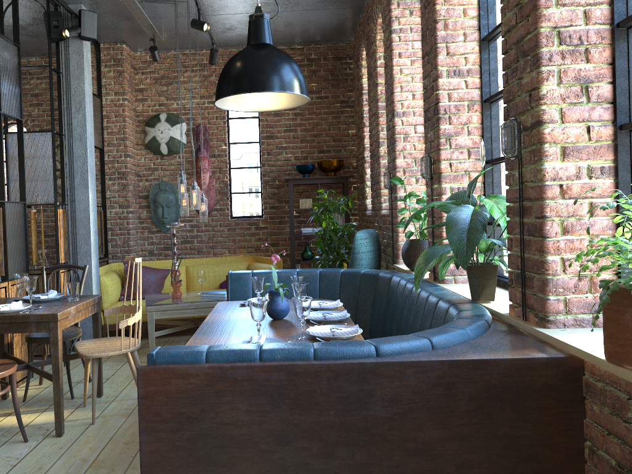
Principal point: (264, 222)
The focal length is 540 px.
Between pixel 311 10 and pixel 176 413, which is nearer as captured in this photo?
pixel 176 413

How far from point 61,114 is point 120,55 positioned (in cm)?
149

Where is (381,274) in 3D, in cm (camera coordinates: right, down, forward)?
(81, 35, 376)

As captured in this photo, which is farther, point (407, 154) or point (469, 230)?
point (407, 154)

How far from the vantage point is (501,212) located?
269 centimetres

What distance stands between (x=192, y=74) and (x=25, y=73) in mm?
2079

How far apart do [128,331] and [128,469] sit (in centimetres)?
353

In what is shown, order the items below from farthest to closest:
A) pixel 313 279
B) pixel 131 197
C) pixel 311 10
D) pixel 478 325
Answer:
pixel 131 197 → pixel 311 10 → pixel 313 279 → pixel 478 325

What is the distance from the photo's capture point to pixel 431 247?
2480mm

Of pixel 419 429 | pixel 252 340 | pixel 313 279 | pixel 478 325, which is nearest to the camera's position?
pixel 419 429

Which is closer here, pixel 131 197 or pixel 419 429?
pixel 419 429

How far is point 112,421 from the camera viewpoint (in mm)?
3385

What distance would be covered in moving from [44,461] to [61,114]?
11.1 ft

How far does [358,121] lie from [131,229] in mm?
2927

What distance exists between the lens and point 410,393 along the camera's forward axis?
1658 millimetres

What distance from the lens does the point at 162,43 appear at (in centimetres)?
643

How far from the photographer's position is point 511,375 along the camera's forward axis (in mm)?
1646

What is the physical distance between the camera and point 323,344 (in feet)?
5.74

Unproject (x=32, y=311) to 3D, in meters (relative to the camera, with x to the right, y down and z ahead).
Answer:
(-1.37, 0.53, 3.21)

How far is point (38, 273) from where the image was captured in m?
4.97

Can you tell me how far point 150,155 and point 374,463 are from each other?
5556 millimetres

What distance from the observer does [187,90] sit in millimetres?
6685

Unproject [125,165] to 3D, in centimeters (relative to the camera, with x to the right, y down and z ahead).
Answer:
(-162, -68, 635)
